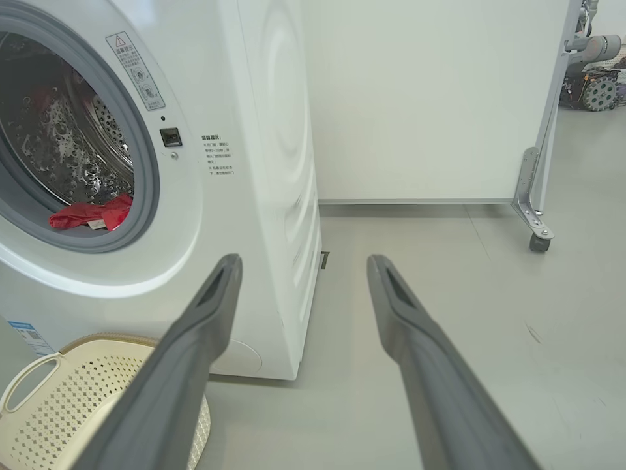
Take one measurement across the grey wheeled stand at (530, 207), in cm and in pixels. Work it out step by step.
Real size ≈ 25.3 cm
Endpoints: (522, 159), (538, 252)
Size in the image = √((538 - 522)² + (252 - 159)²) = 94 px
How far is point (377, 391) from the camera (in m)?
0.551
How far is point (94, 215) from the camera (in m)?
0.522
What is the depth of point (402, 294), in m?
0.095
